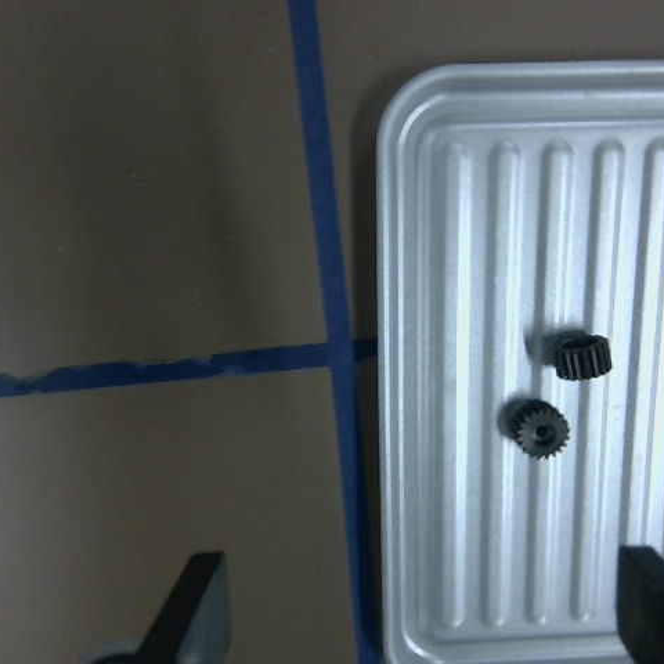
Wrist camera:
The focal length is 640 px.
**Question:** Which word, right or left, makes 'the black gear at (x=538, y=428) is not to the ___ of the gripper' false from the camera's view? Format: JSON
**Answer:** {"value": "right"}

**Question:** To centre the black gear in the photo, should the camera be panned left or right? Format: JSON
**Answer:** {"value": "right"}

